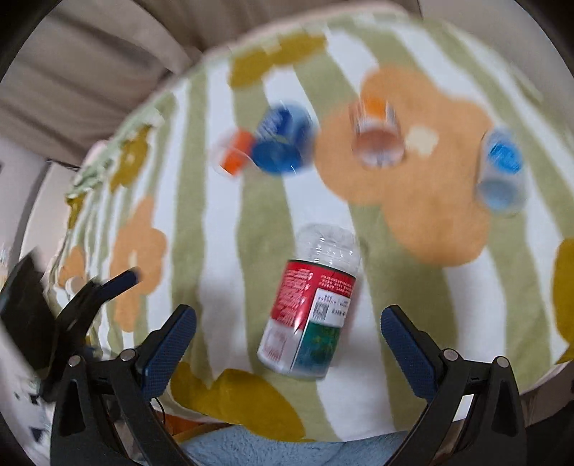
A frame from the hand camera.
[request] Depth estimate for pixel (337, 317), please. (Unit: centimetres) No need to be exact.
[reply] about 17 centimetres
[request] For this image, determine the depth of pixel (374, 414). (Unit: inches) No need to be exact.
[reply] about 6 inches
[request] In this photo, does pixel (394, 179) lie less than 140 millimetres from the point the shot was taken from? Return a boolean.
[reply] false
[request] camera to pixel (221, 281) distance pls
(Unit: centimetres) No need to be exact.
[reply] about 27 centimetres
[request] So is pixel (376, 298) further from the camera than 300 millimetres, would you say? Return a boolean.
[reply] false
